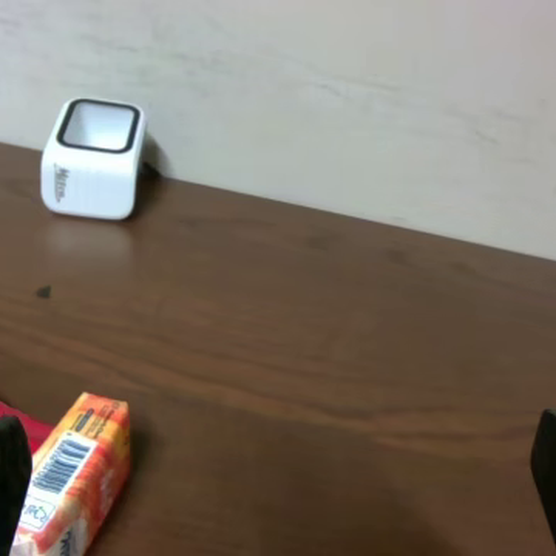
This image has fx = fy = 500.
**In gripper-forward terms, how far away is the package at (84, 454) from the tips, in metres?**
Close to 0.090 m.

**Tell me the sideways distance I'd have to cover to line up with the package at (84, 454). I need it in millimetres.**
My estimate is 82 mm to the left.

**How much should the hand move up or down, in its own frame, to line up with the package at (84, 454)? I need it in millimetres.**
It's 87 mm down in the gripper's frame.

